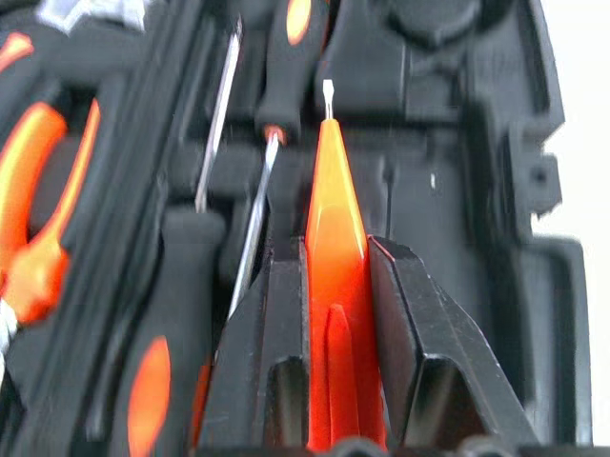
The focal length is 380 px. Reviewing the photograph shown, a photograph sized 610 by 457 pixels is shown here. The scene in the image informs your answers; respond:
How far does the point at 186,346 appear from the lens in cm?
11.2

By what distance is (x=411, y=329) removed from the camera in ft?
0.205

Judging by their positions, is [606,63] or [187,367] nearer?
[187,367]

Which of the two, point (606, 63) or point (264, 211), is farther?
point (606, 63)

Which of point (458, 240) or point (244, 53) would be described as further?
point (244, 53)

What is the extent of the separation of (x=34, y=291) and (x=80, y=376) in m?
0.036

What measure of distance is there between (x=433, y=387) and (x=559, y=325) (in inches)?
2.41

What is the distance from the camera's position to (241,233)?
0.128 metres

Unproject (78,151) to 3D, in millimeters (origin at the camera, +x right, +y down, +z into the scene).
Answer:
(-92, -32, 151)

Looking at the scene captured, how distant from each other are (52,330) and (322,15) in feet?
0.511

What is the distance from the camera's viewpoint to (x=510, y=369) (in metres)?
0.103

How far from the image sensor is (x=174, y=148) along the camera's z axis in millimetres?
140

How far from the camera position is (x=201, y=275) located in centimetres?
12.1

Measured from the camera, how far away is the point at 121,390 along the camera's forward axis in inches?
4.33

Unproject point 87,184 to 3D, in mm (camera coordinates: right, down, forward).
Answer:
(-80, -17, 137)

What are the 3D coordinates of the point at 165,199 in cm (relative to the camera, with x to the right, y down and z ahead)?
(-4.9, -1.1, 13.3)

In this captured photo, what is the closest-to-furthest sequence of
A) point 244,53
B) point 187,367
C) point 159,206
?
point 187,367
point 159,206
point 244,53

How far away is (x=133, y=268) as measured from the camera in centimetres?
12.4

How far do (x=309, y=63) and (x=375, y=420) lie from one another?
0.128 meters

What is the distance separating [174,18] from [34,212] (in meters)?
0.102

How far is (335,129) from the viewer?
111 millimetres

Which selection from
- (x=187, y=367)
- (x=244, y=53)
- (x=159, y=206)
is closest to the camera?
(x=187, y=367)

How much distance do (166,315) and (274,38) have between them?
0.385 feet
